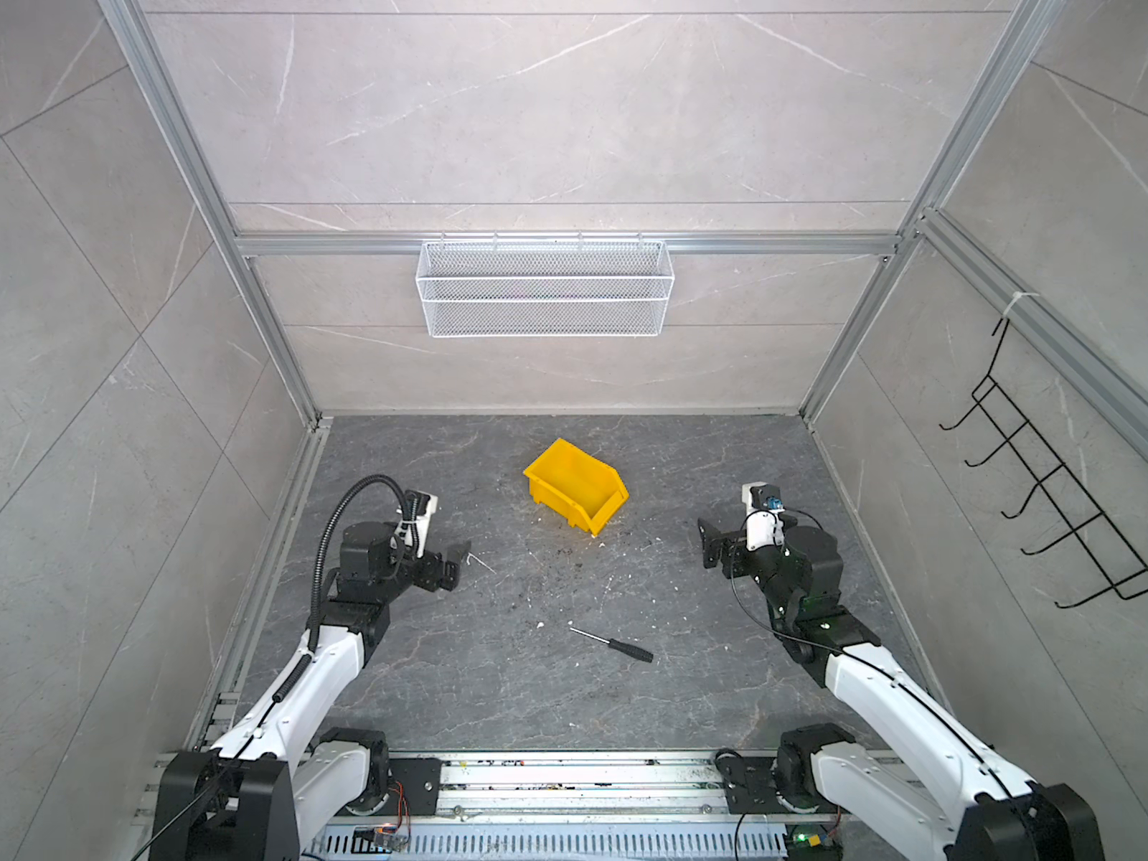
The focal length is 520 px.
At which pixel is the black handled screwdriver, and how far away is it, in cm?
(622, 647), 86.9 cm
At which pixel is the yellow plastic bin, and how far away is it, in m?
(567, 479), 1.093 m
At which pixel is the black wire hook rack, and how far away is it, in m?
(1126, 574), 0.596 m
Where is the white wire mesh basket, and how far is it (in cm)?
(451, 275), 94.2 cm
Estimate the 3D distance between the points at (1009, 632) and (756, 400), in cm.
66.2
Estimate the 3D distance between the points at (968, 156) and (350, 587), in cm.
112.6
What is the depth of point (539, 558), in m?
0.990
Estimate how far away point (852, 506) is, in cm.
112.7
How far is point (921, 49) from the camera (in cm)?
74.2
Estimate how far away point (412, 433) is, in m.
1.198
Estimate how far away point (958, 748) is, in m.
0.457
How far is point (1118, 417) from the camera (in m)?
0.588
